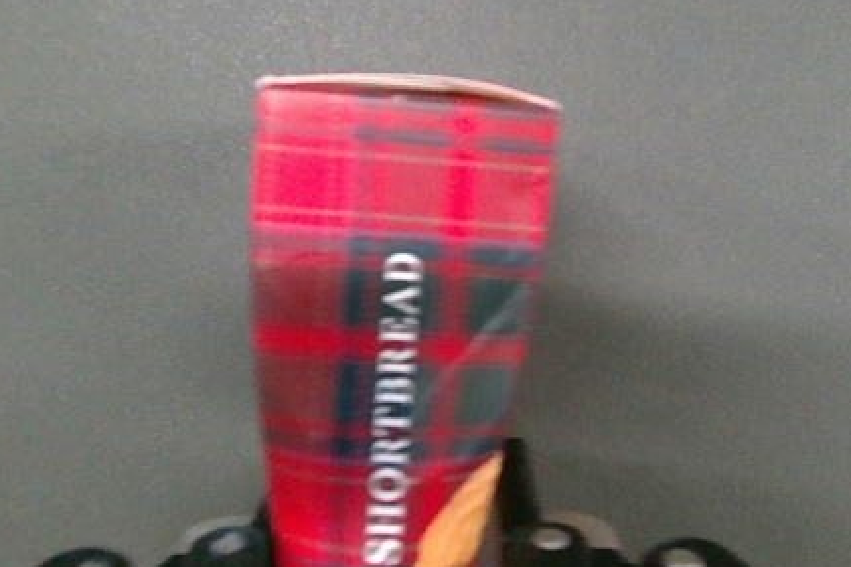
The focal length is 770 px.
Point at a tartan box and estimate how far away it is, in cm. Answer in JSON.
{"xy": [399, 184], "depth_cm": 10.9}
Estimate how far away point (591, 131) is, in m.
0.202
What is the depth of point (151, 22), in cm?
19.5
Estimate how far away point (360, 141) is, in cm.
10.8
